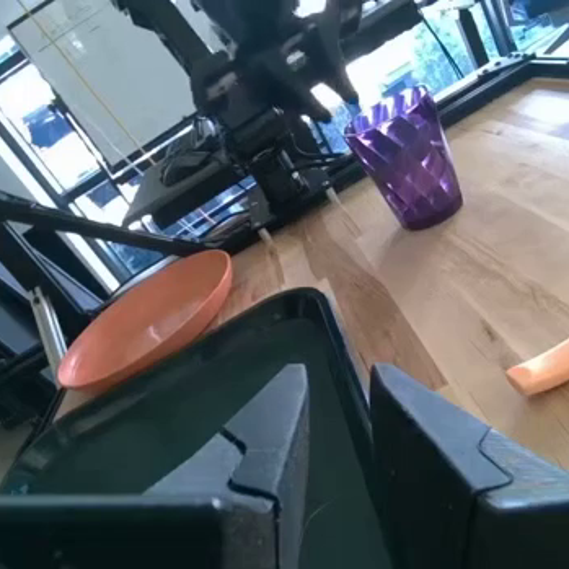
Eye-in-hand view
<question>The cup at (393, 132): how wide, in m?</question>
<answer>About 0.072 m</answer>
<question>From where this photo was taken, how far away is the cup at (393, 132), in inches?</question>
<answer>About 18.2 in</answer>
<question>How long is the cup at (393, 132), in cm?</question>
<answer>About 12.7 cm</answer>
